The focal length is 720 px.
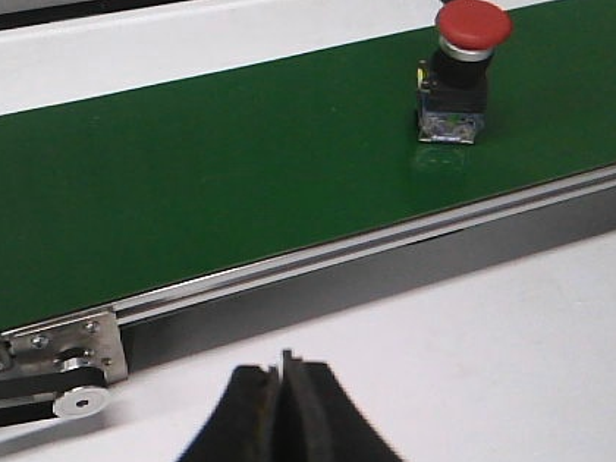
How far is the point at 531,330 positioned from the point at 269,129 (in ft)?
0.632

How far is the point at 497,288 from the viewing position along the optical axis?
44.2cm

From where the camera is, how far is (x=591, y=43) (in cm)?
48.6

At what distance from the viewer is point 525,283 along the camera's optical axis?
44.6cm

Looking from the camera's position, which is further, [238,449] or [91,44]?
[91,44]

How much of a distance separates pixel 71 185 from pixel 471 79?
0.222 m

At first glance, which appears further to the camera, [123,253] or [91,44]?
[91,44]

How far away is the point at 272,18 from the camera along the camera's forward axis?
0.609 metres

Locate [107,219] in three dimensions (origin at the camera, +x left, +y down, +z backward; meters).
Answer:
(0.105, -0.006, -0.374)

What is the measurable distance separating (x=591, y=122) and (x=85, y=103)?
0.987 ft

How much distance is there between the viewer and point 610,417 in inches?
15.48

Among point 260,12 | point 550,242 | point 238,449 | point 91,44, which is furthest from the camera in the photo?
point 260,12

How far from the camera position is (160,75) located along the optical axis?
0.555 metres

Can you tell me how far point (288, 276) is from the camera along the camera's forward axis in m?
0.379

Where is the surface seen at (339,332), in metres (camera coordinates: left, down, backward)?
(-0.018, 0.059, -0.419)

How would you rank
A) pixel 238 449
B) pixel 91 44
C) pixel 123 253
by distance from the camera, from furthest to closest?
pixel 91 44
pixel 123 253
pixel 238 449

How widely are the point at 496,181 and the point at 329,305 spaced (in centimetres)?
11.9

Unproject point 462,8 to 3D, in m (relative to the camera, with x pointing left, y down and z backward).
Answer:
(-0.078, -0.113, -0.374)

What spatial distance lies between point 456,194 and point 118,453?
8.88 inches

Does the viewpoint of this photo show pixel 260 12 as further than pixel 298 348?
Yes

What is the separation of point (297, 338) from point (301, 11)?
0.320 meters

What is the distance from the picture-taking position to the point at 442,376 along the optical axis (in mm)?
403

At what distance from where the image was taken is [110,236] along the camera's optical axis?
0.367 meters
